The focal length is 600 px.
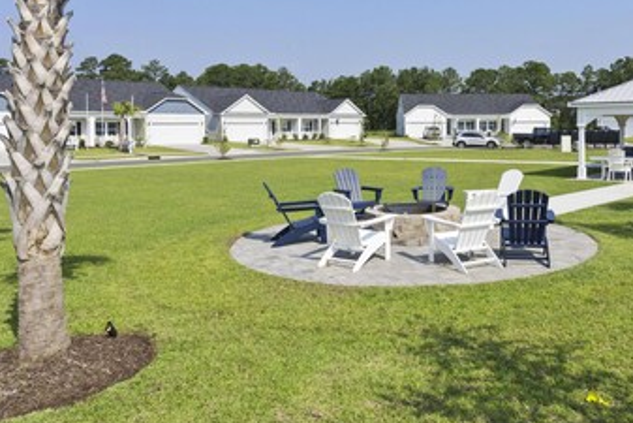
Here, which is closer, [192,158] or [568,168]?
[568,168]

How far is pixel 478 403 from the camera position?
4280 mm

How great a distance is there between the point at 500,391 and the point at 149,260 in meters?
6.47

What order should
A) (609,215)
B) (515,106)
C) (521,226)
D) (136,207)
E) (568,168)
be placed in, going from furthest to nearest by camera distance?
(515,106)
(568,168)
(136,207)
(609,215)
(521,226)

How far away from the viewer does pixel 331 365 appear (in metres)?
5.14

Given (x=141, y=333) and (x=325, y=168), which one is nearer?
(x=141, y=333)

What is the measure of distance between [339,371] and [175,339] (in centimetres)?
178

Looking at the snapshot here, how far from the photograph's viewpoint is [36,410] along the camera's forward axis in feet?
15.3

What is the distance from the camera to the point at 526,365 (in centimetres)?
484

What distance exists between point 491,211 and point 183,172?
22.3m

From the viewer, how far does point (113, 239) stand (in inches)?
451

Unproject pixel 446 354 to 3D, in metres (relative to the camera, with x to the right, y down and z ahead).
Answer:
(1.14, 1.22, 5.22)

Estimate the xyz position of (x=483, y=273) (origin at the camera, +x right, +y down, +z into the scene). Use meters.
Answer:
(2.22, 0.81, 7.78)

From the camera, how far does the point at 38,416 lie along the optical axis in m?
4.60

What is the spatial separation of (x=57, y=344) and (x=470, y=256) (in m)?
5.46

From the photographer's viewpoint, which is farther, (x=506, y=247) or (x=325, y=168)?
(x=325, y=168)

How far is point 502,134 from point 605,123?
11920 millimetres

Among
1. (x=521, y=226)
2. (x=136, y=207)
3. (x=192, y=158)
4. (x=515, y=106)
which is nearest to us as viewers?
(x=521, y=226)

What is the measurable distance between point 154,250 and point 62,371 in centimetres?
525

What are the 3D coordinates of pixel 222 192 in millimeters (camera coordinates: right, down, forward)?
(-2762, -653, 18913)

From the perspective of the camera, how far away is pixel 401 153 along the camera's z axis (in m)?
44.7

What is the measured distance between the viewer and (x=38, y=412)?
4.65m

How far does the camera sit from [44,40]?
4.68m
